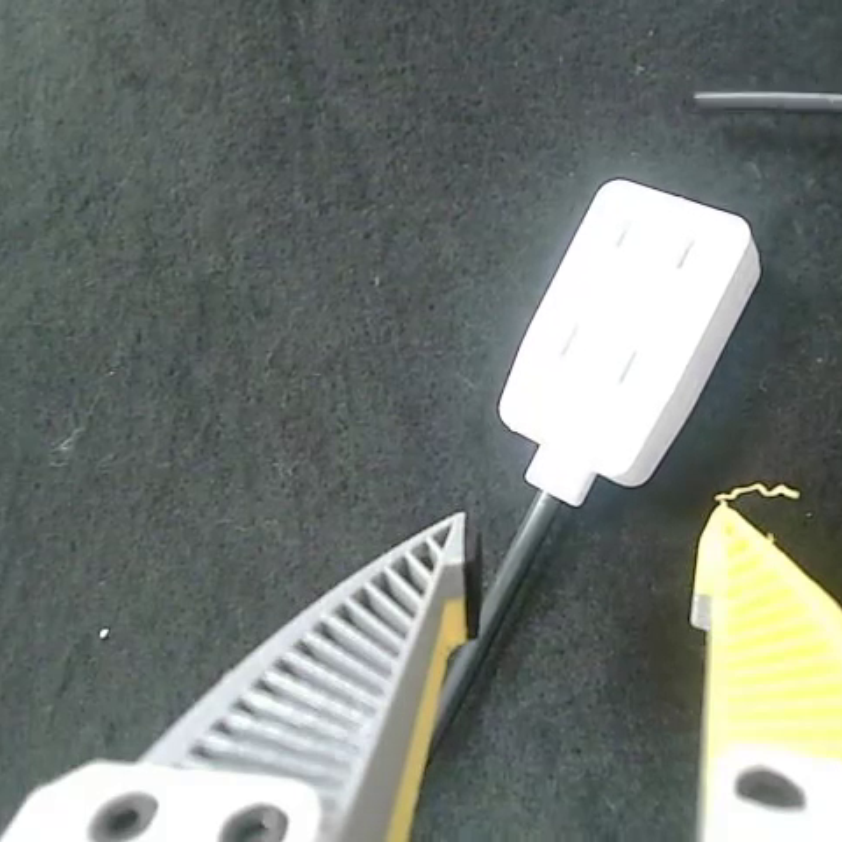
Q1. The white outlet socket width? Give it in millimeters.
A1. 32 millimeters

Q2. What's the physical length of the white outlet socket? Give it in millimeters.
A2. 48 millimeters

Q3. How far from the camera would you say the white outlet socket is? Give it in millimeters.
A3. 136 millimeters

